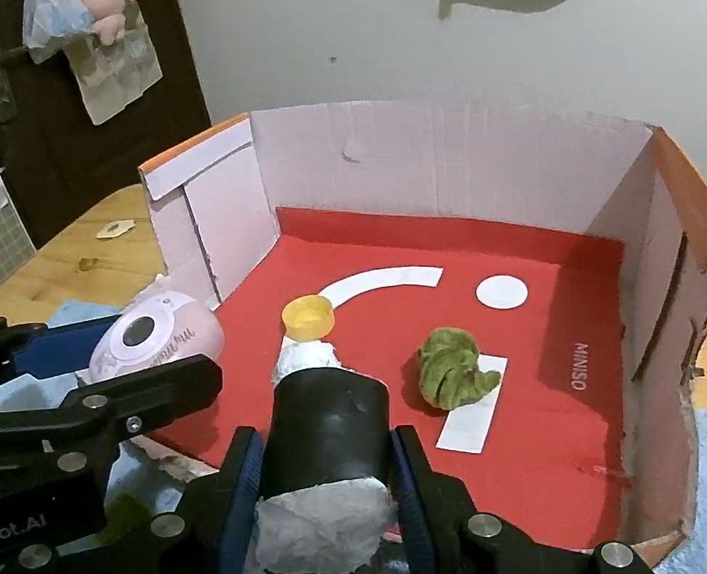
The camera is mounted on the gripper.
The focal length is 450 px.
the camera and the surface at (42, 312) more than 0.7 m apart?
no
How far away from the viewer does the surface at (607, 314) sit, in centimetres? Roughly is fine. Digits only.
24
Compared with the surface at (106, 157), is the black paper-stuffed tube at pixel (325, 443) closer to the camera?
yes
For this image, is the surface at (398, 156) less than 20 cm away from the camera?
no
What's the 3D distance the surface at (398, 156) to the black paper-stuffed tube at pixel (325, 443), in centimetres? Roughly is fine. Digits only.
23
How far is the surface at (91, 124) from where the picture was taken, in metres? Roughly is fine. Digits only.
1.08
